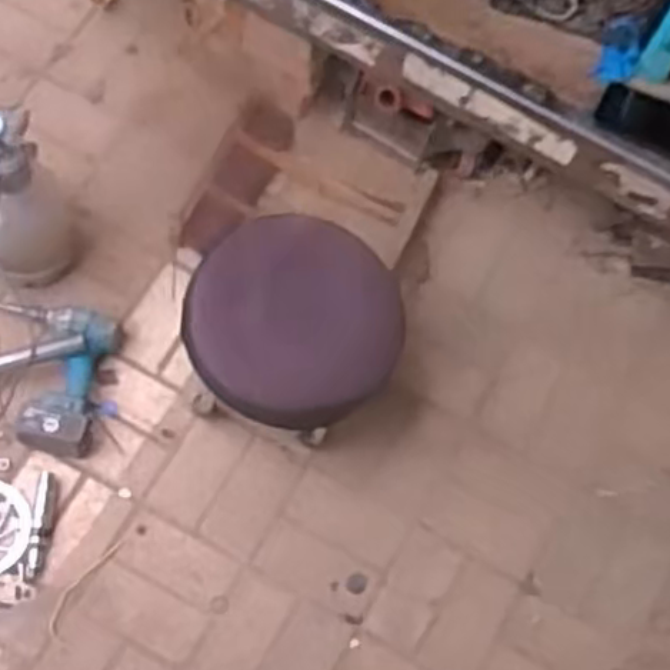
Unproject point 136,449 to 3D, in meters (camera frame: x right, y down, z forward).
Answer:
(-0.315, 0.182, 1.454)

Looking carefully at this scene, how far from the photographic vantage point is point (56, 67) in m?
1.758

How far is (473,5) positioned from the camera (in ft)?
5.007

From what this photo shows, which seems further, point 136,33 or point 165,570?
point 136,33

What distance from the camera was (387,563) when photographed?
56.13 inches

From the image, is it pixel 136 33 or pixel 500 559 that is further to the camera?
pixel 136 33

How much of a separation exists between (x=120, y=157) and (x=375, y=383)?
0.681 metres

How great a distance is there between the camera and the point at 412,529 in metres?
1.453

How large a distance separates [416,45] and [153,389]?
2.159 ft

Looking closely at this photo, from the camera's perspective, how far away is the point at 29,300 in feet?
5.008

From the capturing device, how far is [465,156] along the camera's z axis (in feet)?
5.672

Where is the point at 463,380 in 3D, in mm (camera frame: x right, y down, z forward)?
(210, 81, 1585)

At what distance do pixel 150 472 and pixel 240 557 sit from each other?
196mm

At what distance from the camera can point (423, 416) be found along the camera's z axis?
154.2 cm

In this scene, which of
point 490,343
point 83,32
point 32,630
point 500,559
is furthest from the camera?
point 83,32

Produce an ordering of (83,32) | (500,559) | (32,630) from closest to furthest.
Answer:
1. (32,630)
2. (500,559)
3. (83,32)

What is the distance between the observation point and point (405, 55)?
1524mm

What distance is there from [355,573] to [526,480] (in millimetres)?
317

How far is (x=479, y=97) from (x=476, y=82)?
26 mm

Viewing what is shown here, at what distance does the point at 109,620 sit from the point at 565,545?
2.354 feet

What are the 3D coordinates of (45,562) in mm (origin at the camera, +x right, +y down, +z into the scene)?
(-441, 344, 1357)

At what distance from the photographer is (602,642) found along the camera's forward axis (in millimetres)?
1418

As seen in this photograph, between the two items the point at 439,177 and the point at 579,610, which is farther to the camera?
the point at 439,177
